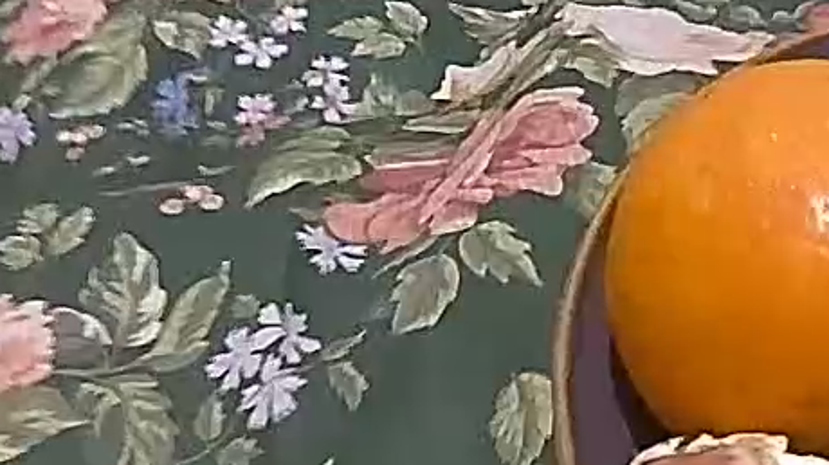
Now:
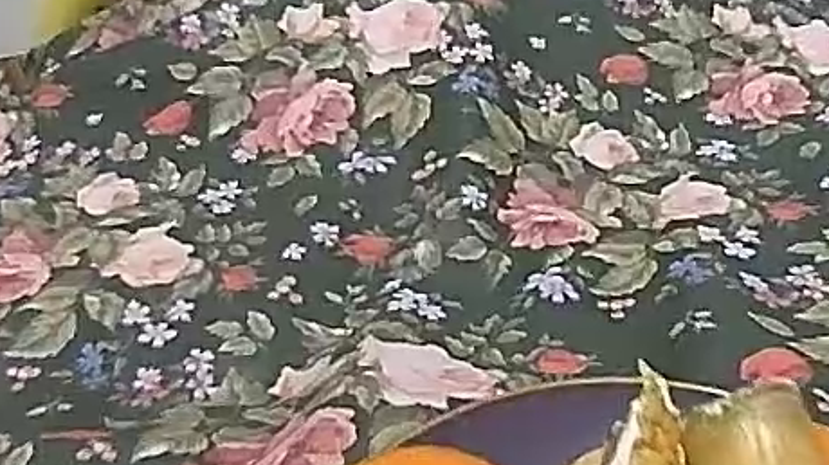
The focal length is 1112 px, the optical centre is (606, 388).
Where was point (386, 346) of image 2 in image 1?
[599, 11]
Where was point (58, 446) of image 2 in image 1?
[132, 204]
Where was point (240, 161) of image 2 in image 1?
out of view
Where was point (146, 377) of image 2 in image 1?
[253, 107]
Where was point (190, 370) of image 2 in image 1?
[314, 85]
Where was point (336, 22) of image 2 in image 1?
out of view
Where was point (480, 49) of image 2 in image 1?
out of view
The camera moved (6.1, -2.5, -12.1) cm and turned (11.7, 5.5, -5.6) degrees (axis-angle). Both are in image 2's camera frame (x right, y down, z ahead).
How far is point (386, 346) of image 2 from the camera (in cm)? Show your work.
Same point in image 1: (599, 11)
Lens distortion: too large to triangulate
Depth by eye ≈ 41.3 cm
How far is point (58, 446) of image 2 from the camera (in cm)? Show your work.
Same point in image 1: (132, 204)
Lens distortion: too large to triangulate
Depth by eye ≈ 33.6 cm
